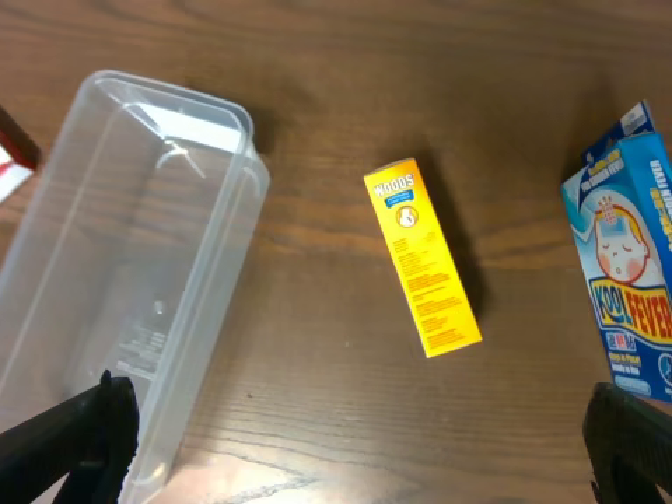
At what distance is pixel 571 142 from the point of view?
38.0 centimetres

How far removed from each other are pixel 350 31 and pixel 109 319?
338mm

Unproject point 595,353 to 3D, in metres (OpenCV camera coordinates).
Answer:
(0.209, 0.082, 0.353)

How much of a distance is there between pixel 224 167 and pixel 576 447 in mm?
374

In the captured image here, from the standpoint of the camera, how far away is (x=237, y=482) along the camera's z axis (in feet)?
1.219

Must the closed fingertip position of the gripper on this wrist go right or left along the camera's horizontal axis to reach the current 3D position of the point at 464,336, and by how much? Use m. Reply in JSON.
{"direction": "right", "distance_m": 0.085}

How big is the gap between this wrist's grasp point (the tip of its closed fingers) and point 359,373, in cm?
28.7

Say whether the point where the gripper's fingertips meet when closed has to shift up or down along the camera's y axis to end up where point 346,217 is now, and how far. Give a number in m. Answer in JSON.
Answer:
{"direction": "up", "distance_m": 0.064}

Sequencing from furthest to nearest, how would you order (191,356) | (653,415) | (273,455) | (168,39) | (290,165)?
1. (168,39)
2. (290,165)
3. (273,455)
4. (191,356)
5. (653,415)

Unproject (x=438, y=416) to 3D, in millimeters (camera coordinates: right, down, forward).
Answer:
(83, 132, 361)

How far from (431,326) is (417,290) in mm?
27

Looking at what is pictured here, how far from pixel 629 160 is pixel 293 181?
10.14 inches

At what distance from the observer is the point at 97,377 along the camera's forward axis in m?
0.398

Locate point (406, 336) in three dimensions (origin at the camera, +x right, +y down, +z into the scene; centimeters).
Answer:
(5.9, 7.0, 37.3)

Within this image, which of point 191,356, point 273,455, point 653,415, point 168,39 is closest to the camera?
point 653,415

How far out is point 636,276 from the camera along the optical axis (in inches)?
11.58

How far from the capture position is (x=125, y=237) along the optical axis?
41.3 cm

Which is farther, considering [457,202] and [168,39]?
[168,39]

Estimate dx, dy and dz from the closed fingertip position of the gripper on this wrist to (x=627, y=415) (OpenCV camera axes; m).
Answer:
(0.048, -0.005, -0.016)

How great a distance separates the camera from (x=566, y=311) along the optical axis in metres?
0.360

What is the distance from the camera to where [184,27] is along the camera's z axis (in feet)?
1.445

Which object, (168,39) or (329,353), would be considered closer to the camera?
(329,353)

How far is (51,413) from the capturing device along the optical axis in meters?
0.077

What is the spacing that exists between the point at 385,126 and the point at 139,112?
203 mm

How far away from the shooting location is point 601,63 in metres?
0.387

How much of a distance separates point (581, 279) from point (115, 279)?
1.309 feet

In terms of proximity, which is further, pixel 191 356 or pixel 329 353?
pixel 329 353
